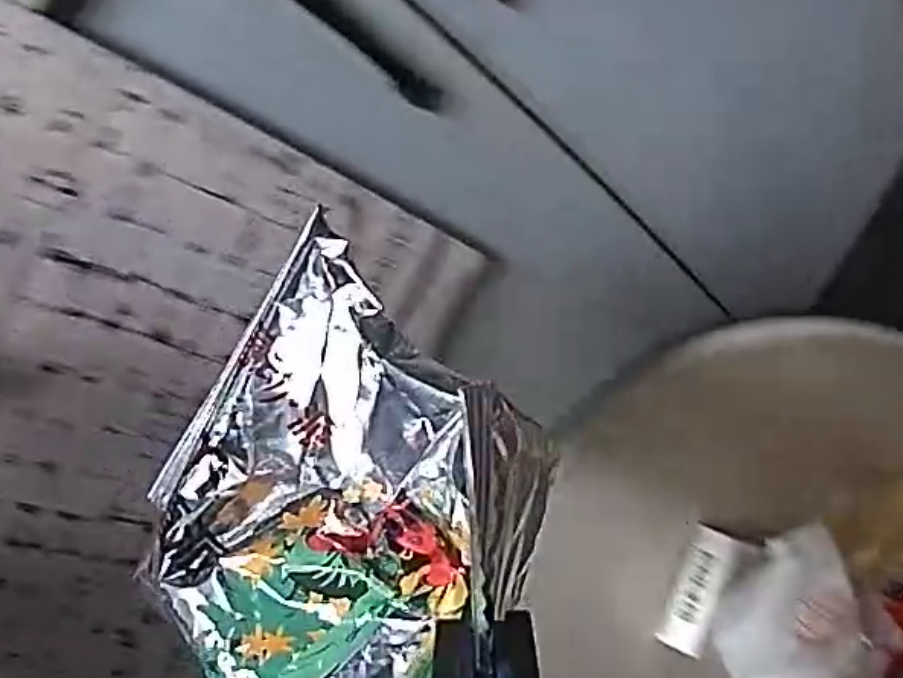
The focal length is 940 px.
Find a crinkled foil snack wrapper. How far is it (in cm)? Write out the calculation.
Location: (346, 500)
Edge pixels: (189, 642), (452, 373)
Span in pixels = √((452 − 189)² + (642 − 373)²) = 376 px
Actual span ≈ 6.0 cm
Depth = focal length × actual span ÷ span in pixels = 940 × 6.0 ÷ 376 = 15.0 cm
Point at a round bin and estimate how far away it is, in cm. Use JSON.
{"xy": [753, 431], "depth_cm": 38.3}
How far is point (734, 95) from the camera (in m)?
0.604
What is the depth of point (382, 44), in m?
0.391
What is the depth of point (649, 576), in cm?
44.3
